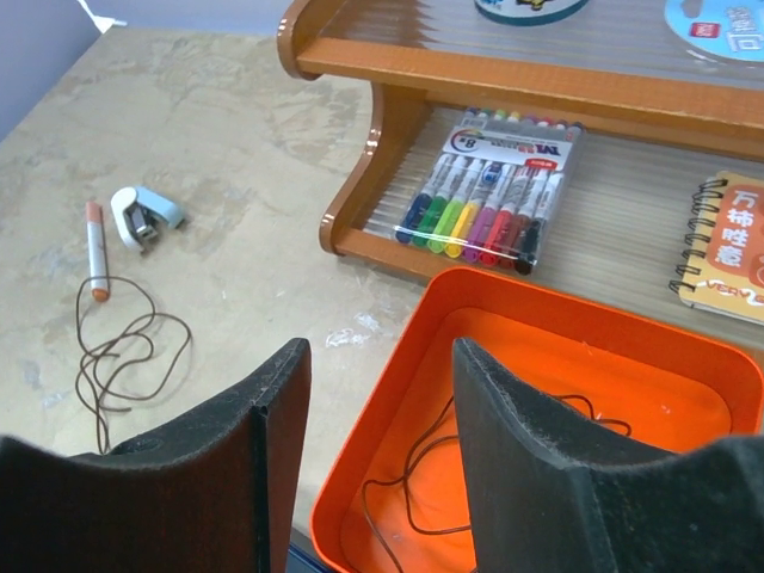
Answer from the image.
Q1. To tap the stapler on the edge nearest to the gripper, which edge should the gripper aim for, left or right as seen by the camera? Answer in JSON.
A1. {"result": "right"}

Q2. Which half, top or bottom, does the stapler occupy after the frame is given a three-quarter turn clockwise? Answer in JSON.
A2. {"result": "bottom"}

